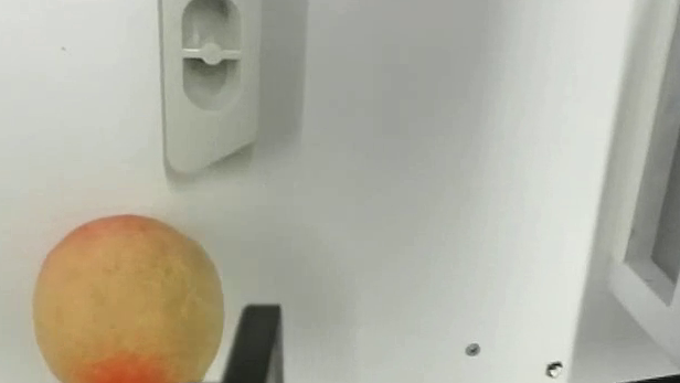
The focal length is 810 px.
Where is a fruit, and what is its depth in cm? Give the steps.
Position in the image: (128, 297)
Endpoints: (41, 353), (213, 265)
Span in pixels = √((213 - 41)² + (353 - 265)²) = 193 px
Real span ≈ 7.1 cm
Depth = focal length · real span / span in pixels = 810 · 7.1 / 193 = 29.8 cm
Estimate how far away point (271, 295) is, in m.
0.37
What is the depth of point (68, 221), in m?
0.33
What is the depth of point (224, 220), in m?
0.35
